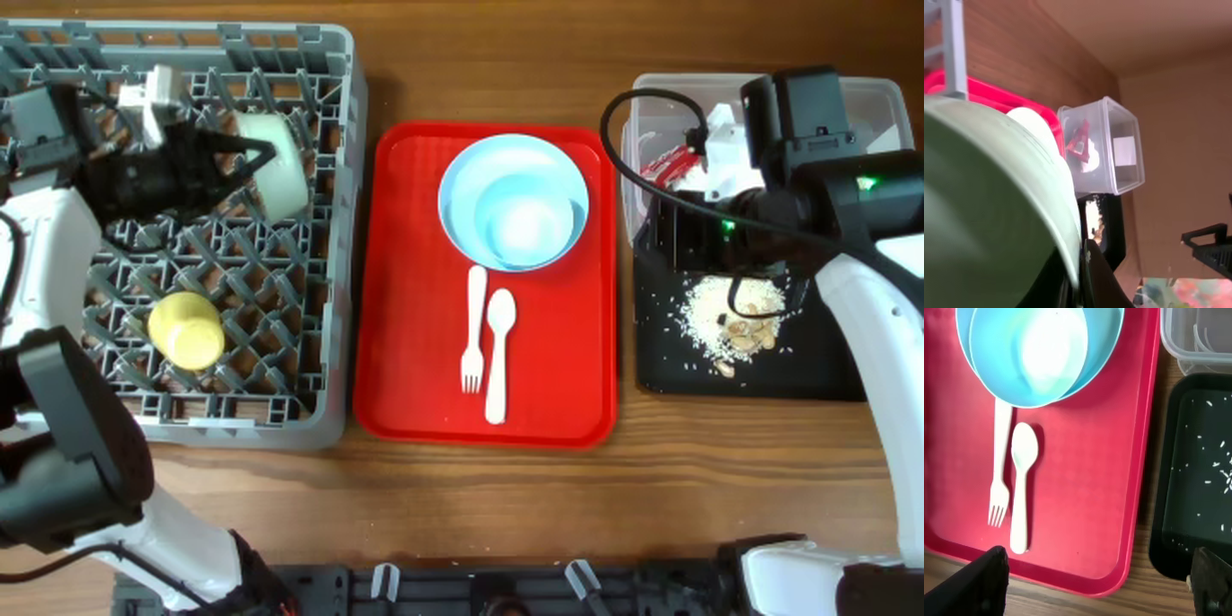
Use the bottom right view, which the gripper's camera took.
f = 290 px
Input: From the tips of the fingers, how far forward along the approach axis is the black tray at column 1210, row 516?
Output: around 16.6 centimetres
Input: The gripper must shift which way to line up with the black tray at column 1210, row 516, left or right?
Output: right
